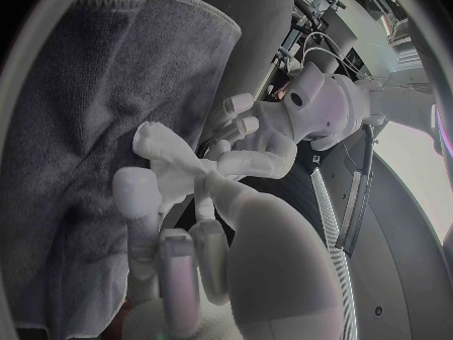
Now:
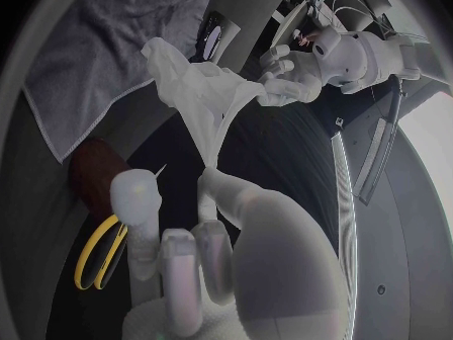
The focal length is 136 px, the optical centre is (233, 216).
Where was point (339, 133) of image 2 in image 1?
[317, 168]
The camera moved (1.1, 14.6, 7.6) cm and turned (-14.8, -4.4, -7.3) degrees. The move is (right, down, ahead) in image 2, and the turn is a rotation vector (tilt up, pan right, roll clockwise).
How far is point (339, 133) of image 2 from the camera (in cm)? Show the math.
In image 1: (317, 168)
Lens distortion: too large to triangulate
Depth ≈ 177.2 cm
